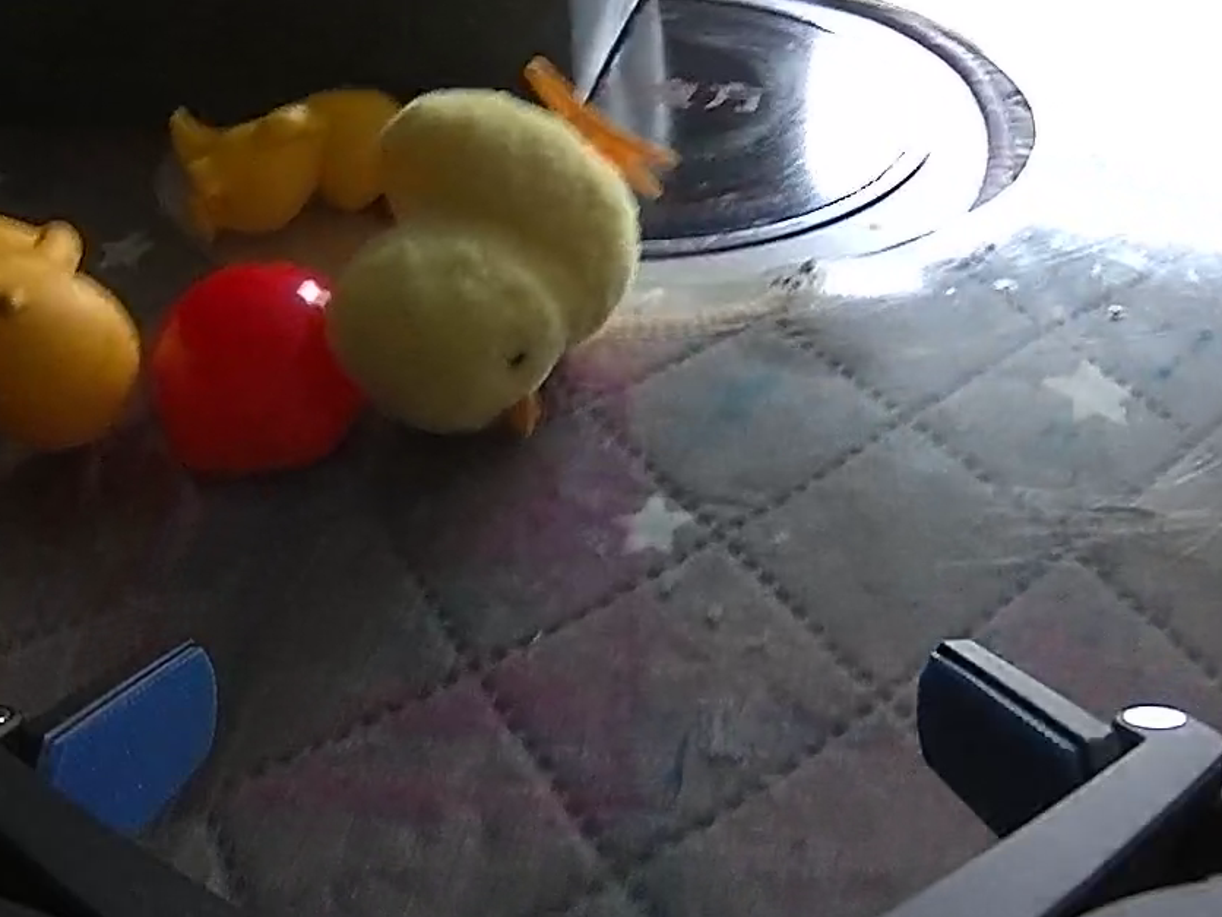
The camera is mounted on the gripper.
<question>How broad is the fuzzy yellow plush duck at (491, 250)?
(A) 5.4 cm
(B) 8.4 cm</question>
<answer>A</answer>
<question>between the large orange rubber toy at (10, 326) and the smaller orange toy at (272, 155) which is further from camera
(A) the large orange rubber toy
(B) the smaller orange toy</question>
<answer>B</answer>
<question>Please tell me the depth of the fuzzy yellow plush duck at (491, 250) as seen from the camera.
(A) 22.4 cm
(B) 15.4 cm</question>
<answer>A</answer>
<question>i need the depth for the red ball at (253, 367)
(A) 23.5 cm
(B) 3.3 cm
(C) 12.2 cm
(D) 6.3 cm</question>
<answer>A</answer>
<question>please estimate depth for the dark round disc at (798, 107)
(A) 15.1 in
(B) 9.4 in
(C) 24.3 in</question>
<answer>A</answer>
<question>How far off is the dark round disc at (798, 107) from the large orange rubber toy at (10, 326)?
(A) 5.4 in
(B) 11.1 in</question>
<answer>B</answer>
